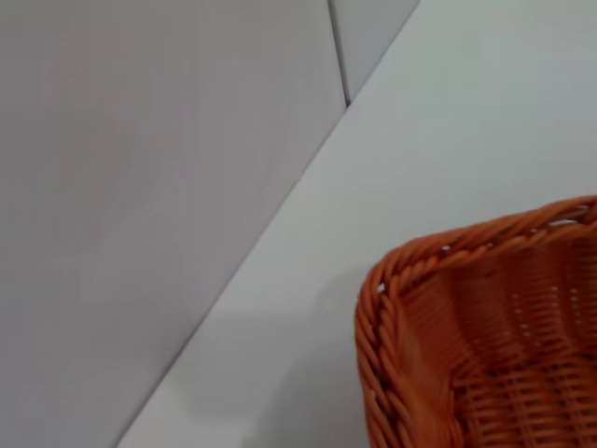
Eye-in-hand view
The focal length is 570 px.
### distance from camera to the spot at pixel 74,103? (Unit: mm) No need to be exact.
Around 197 mm

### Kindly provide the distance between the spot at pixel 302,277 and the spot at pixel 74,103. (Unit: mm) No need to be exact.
Around 187 mm

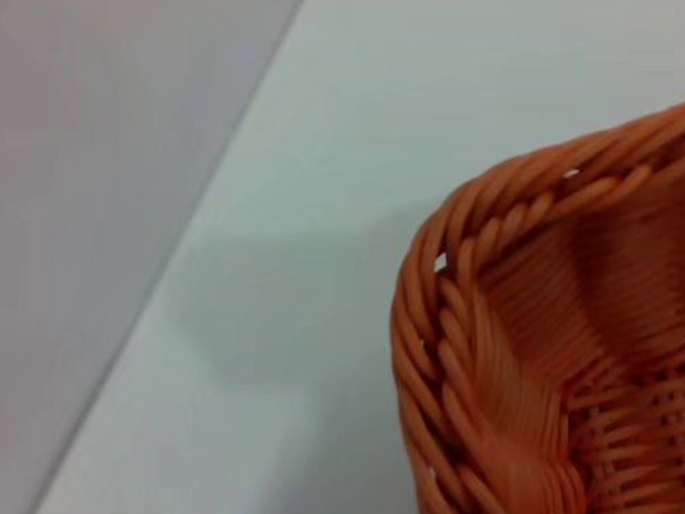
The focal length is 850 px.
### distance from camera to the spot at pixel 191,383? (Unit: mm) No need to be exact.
Around 308 mm

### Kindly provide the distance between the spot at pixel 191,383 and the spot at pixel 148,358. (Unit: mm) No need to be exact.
Around 20 mm

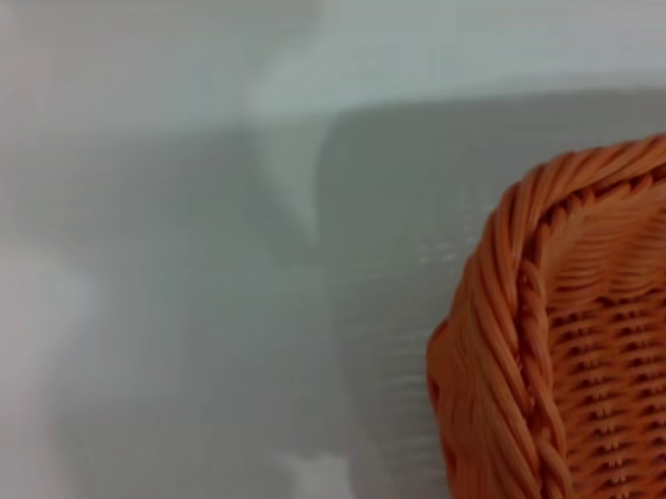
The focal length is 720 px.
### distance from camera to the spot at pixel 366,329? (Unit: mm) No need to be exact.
Around 266 mm

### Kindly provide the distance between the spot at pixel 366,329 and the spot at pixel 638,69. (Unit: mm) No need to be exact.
Around 170 mm

